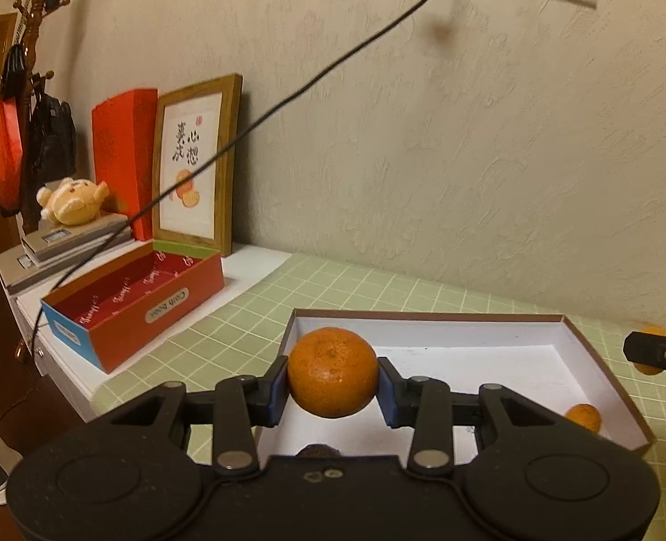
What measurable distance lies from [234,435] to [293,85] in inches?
22.90

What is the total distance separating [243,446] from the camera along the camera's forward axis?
2.53 inches

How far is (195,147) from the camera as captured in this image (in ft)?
1.949

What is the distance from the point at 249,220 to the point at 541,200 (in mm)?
540

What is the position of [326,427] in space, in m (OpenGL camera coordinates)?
(-0.006, -0.134, -0.264)

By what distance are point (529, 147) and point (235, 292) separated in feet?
1.593

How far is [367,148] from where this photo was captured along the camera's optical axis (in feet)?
1.673

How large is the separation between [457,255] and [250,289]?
0.325 metres

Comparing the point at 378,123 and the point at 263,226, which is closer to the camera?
the point at 378,123

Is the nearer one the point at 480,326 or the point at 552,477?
the point at 552,477

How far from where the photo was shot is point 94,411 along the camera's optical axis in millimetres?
266

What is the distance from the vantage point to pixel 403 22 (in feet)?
1.316

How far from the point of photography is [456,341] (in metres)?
0.358

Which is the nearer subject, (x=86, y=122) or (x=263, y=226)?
(x=263, y=226)

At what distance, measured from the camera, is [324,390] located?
4.84 inches

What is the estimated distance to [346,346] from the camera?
133 millimetres

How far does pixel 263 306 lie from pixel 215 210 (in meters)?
0.255

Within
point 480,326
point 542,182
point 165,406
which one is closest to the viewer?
point 165,406

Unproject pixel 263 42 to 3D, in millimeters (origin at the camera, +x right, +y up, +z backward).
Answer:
(-130, 425, -509)

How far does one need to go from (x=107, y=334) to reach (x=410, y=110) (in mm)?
502

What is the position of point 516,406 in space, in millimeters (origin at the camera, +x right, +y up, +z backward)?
(53, -39, -81)

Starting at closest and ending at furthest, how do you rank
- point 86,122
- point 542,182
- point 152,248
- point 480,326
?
point 480,326
point 542,182
point 152,248
point 86,122

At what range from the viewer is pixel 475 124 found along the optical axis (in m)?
0.422
